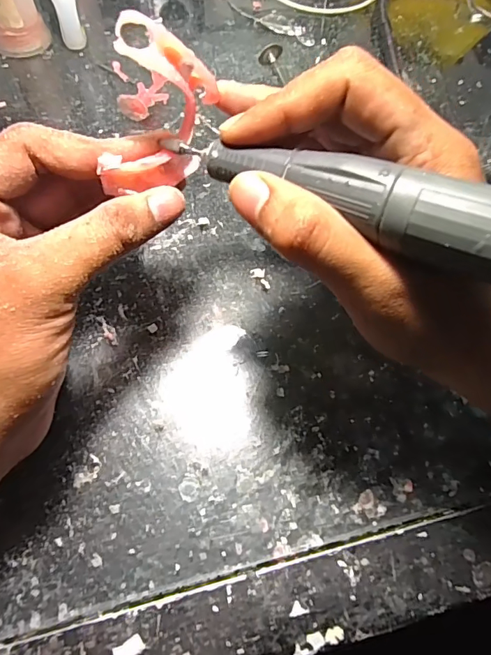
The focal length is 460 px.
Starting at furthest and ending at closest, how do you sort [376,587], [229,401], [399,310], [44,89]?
[44,89], [229,401], [376,587], [399,310]

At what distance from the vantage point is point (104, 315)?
0.250 metres

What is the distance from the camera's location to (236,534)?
21.2 centimetres

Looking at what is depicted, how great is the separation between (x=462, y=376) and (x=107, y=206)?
0.150 metres

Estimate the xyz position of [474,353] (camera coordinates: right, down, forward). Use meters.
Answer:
(0.085, 0.009, 0.170)

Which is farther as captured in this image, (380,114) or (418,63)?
(418,63)

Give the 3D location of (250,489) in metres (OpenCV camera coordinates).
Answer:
(0.002, 0.072, 0.220)

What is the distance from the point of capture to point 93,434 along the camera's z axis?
0.226 metres

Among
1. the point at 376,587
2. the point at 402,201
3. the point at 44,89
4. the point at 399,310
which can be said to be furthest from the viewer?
the point at 44,89

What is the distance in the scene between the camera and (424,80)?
350 millimetres

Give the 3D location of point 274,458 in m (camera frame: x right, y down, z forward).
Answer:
(0.014, 0.061, 0.226)

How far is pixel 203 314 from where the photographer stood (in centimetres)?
25.5

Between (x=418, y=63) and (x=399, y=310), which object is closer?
(x=399, y=310)

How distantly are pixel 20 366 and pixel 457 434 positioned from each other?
0.198 meters

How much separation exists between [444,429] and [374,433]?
0.116 feet

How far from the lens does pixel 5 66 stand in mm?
337

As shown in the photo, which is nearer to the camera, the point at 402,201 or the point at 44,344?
the point at 402,201

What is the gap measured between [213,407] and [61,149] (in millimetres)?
137

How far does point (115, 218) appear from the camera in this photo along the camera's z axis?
0.170 metres

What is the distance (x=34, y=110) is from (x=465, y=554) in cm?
37.3

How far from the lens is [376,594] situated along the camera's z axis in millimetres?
206

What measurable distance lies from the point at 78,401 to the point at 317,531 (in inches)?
4.99

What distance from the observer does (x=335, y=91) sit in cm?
13.8
